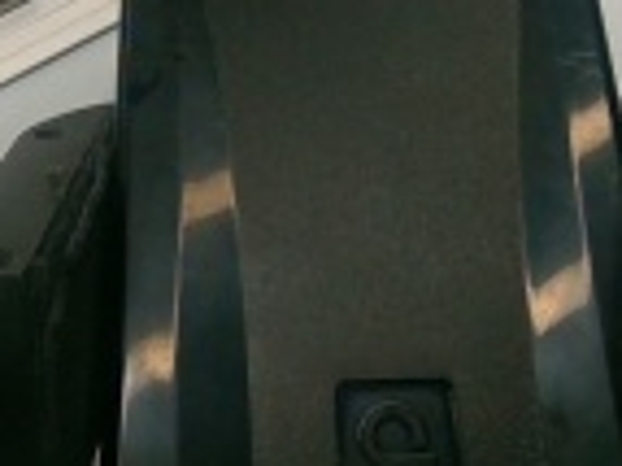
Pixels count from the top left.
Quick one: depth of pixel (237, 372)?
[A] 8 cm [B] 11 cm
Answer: [A]
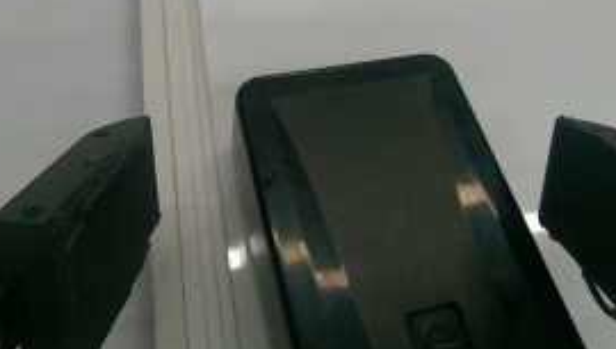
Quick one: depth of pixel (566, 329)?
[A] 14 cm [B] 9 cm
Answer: [B]
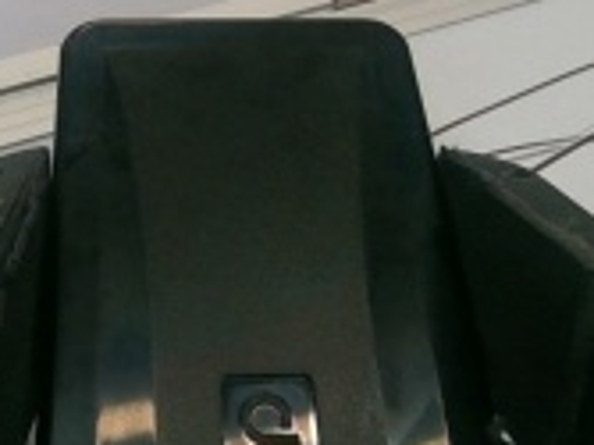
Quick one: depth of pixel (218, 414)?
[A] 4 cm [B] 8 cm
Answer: [B]
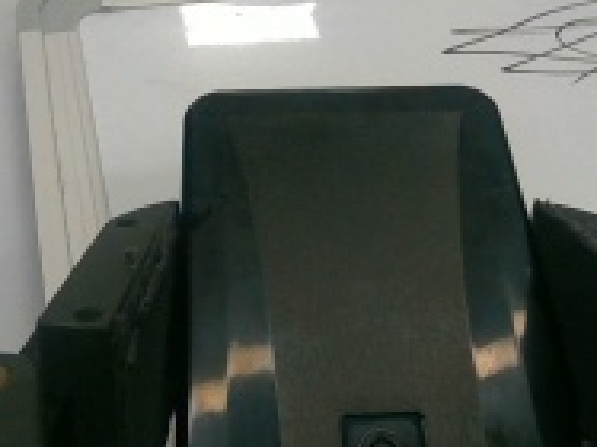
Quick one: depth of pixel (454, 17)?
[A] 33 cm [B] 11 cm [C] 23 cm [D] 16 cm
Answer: [C]
